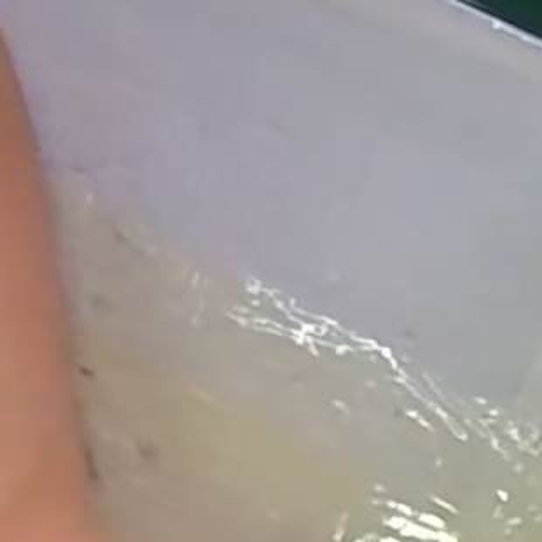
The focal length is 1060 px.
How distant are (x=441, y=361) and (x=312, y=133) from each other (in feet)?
0.33

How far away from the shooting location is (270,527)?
0.35 metres

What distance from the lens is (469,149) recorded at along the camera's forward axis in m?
0.38

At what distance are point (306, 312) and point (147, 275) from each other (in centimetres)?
5.9

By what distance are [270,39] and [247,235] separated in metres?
0.09

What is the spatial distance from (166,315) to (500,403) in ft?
0.39

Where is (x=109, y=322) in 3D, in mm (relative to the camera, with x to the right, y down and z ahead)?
(-56, 18, 381)

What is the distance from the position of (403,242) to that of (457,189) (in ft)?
0.09

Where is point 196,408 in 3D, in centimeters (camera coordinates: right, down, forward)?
(-2.5, 4.7, 36.6)

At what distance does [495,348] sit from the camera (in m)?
0.35

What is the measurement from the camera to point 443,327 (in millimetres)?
361

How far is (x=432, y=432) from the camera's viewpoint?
0.35 m

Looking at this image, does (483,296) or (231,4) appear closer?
(483,296)

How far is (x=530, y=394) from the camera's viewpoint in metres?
0.35

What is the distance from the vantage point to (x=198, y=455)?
36.0 centimetres

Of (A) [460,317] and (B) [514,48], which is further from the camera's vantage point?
(B) [514,48]

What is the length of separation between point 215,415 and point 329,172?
9.8cm

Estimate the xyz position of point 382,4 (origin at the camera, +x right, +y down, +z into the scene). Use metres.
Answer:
(0.044, -0.106, 0.418)

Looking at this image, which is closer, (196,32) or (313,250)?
(313,250)

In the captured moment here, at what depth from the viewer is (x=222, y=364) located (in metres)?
0.37

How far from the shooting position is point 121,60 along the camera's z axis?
42.4 cm
